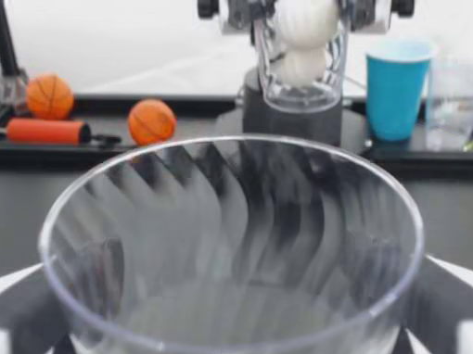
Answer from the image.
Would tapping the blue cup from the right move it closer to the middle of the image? Yes
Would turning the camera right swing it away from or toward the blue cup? Toward
